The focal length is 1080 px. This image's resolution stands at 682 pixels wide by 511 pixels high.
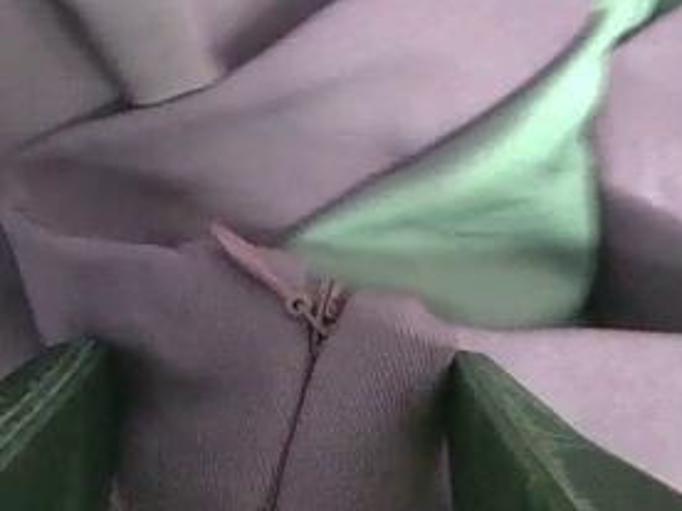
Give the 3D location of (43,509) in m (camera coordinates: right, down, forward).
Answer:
(-0.030, 0.025, 0.106)

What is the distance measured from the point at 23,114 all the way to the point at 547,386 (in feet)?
0.265

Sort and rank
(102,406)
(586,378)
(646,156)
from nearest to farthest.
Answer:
1. (102,406)
2. (586,378)
3. (646,156)

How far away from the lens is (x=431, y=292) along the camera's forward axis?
0.179 meters

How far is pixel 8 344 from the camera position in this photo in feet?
0.492

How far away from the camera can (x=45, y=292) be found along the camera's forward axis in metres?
0.138

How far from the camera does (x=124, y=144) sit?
0.147m

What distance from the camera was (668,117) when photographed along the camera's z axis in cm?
23.5

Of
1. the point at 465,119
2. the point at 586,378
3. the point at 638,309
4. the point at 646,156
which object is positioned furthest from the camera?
the point at 646,156

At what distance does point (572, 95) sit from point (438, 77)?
3.0 cm

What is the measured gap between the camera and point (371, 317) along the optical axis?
13.4 centimetres

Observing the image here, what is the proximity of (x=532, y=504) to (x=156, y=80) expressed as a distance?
3.18 inches

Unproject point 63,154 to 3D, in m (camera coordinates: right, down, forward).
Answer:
(-0.037, -0.014, 0.143)

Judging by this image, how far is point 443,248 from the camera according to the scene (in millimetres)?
181

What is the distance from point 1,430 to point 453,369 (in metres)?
0.055

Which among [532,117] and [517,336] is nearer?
[517,336]

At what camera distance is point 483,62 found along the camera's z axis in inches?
6.88

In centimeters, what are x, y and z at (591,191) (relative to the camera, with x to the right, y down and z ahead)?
(4.8, -1.2, 20.7)

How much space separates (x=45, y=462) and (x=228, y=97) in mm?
63

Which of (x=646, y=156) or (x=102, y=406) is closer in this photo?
(x=102, y=406)

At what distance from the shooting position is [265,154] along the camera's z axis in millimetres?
158

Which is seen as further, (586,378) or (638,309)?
(638,309)

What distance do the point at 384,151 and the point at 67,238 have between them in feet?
0.182
